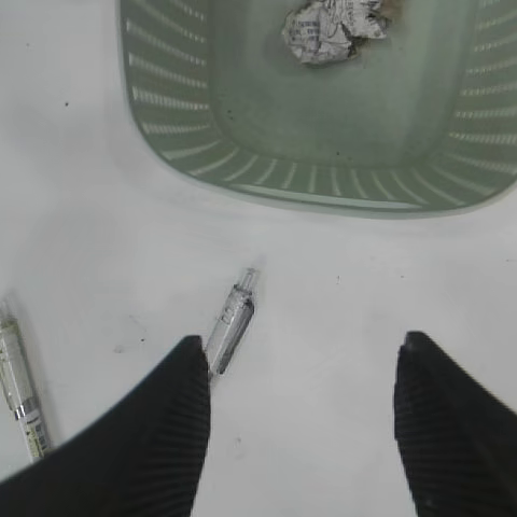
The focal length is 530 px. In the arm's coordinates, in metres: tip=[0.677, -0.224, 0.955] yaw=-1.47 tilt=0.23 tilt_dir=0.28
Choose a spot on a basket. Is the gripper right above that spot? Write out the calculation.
Basket: pixel (355, 182)
Spot straight below the gripper: (305, 225)
Gap right in the image ≈ 0.023 m
Gap up in the image ≈ 0.026 m
Image right, in the arm's axes = (cos(yaw), sin(yaw)) = (cos(-1.47), sin(-1.47)) = (0.101, -0.995)
Image up, in the arm's axes = (-sin(yaw), cos(yaw)) = (0.995, 0.101)
Move = gap right * image right + gap up * image up = 0.023 * (0.101, -0.995) + 0.026 * (0.995, 0.101) = (0.028, -0.020) m
Target = tip + move = (0.677, -0.224) + (0.028, -0.020) = (0.705, -0.244) m
Length of the move = sqrt(0.028^2 + (-0.020)^2) = 0.034 m
Lined up (within 0.02 m)? 0.034 >= 0.02, so no
